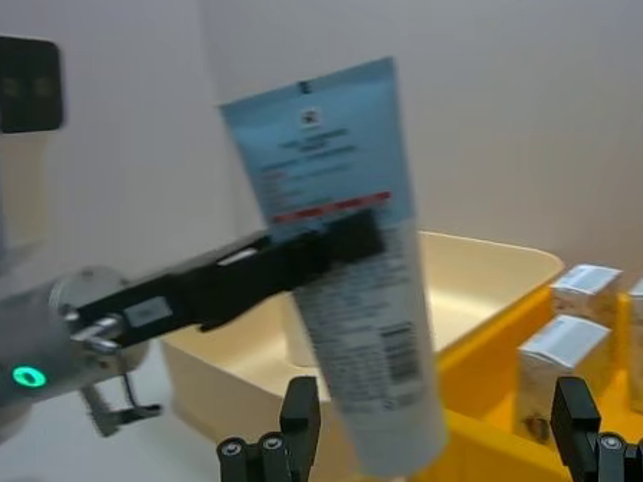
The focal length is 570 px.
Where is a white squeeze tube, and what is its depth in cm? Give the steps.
Position in the image: (318, 141)
Endpoints: (306, 81), (417, 468)
Span in pixels = √((417 - 306)² + (468 - 81)²) = 403 px
True span ≈ 17.3 cm
Distance from the camera = focal length × true span / span in pixels = 570 × 17.3 / 403 = 24.5 cm
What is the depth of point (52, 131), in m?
0.263
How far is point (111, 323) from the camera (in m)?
0.245
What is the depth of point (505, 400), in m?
0.465
